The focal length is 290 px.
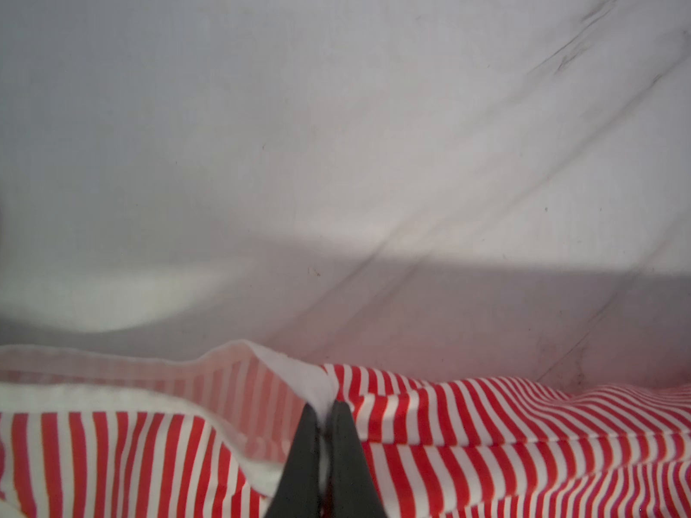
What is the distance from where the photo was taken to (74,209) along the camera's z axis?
0.423 ft

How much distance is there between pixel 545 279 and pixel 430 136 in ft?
0.369

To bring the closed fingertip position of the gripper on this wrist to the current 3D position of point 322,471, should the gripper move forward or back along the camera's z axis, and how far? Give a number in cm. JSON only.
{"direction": "back", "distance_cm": 2.3}

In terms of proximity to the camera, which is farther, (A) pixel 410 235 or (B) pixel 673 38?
(B) pixel 673 38

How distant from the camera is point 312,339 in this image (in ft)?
0.521

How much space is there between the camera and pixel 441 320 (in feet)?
0.579

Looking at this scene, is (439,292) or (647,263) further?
(647,263)

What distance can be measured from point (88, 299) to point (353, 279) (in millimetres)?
131

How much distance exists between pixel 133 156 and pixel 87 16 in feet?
0.206

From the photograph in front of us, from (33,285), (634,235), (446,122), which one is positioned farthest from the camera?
(634,235)

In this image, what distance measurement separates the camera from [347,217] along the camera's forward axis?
0.525ft

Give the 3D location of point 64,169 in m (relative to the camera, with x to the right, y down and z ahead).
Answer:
(-0.131, -0.039, 0.127)

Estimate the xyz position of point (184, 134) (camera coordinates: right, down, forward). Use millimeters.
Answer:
(-80, -58, 139)

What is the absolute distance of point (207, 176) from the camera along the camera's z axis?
14.2 cm

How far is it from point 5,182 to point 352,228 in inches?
6.42

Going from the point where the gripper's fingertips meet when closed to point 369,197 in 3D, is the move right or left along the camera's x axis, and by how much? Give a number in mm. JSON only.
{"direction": "right", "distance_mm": 19}

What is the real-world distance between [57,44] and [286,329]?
0.165m

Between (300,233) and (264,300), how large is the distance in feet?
0.125

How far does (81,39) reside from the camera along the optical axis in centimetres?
12.7

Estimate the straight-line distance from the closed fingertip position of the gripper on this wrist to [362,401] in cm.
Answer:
4.8

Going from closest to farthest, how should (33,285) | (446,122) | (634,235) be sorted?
(33,285)
(446,122)
(634,235)

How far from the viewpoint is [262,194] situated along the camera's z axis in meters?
0.149

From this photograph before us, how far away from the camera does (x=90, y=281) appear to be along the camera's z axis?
13.2 centimetres

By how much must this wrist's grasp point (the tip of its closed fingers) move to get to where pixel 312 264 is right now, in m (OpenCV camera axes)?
(-0.011, -0.047, 0.062)

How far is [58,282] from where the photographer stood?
0.422ft

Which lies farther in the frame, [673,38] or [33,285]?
[673,38]

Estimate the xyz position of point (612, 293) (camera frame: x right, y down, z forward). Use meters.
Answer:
(0.177, 0.021, 0.206)
